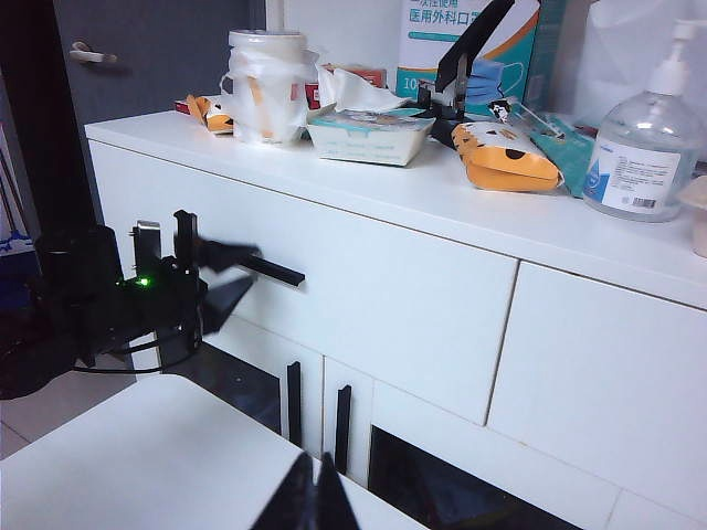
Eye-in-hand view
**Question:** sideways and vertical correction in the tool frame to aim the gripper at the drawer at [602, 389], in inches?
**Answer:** Right 8.0 in, then down 8.8 in.

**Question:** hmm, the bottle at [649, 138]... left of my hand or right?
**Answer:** Right.

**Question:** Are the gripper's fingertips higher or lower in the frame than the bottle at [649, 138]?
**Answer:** Lower.

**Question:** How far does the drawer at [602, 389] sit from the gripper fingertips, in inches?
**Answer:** Approximately 15.3 in.

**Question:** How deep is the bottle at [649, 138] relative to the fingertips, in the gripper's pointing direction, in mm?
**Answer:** Approximately 354 mm.

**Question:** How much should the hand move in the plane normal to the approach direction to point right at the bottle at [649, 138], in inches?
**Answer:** Right 9.5 in, then down 1.9 in.

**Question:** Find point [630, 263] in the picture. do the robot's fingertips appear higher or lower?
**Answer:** Lower.

